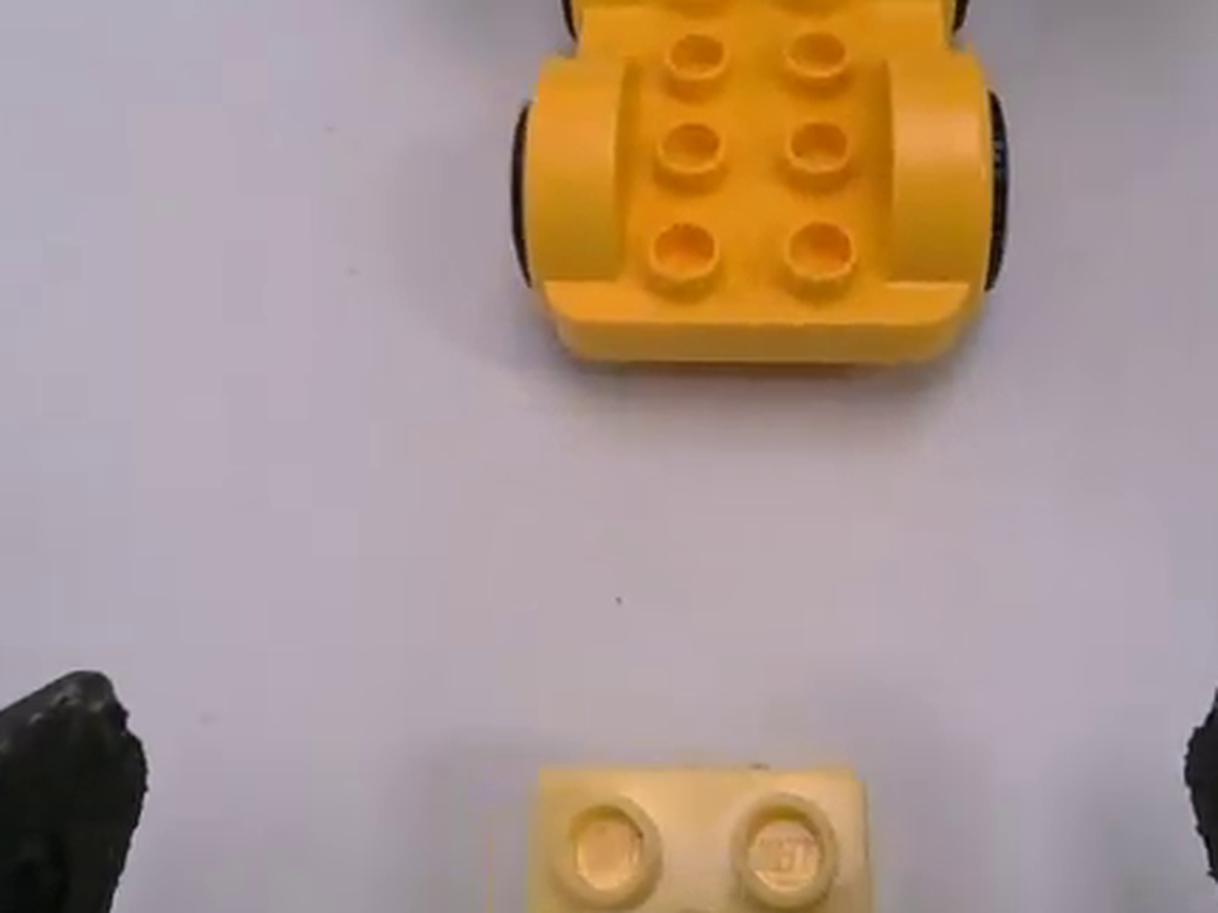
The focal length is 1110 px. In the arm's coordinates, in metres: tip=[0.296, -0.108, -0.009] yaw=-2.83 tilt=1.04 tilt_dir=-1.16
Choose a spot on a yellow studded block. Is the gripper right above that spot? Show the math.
Yellow studded block: at (680, 886)
Spot straight below the gripper: (679, 769)
Offset right in the image ≈ 0.000 m
Offset up in the image ≈ -0.010 m
Image right, in the arm's axes = (cos(yaw), sin(yaw)) = (cos(-2.83), sin(-2.83)) = (-0.952, -0.307)
Image up, in the arm's axes = (-sin(yaw), cos(yaw)) = (0.307, -0.952)
Move = offset right × image right + offset up × image up = 0.000 × (-0.952, -0.307) + (-0.010) × (0.307, -0.952) = (-0.003, 0.010) m
Goal = tip + move = (0.296, -0.108) + (-0.003, 0.010) = (0.293, -0.098) m
Length of the move = √((-0.003)² + 0.010²) = 0.010 m
Lined up (within 0.02 m)? 0.010 < 0.02, so yes
